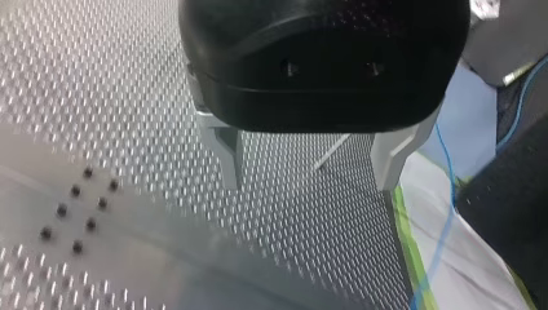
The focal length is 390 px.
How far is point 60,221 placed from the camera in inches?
15.36

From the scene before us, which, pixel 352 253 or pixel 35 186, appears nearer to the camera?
pixel 35 186

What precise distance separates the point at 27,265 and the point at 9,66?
0.27 m

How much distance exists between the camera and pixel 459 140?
1.36 meters

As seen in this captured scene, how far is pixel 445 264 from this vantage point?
0.81 m

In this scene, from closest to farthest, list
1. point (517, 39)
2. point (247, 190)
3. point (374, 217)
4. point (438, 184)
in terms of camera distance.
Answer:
point (247, 190), point (374, 217), point (438, 184), point (517, 39)

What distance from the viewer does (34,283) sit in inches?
13.39

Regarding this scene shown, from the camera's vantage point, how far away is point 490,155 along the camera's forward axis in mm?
1374

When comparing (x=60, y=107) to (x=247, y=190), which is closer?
(x=60, y=107)

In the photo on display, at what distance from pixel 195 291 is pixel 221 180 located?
0.605 feet

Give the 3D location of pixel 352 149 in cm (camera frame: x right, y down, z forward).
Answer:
(17.1, -4.2, 90.8)

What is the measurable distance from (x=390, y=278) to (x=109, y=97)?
0.52 m

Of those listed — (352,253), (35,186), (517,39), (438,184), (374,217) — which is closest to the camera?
(35,186)

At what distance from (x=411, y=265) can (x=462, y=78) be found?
40.44 inches

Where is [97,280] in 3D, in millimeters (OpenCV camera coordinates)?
(-171, 108, 373)

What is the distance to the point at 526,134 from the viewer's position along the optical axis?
100.0 centimetres

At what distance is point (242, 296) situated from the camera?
1.502 ft

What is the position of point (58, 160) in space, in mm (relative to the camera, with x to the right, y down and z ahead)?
(-242, -7, 435)

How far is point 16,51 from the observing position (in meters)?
0.50

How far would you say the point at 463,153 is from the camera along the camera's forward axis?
1347 millimetres

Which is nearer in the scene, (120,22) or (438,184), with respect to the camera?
(120,22)

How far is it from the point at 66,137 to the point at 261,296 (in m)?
0.30

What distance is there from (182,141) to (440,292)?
53.3 cm
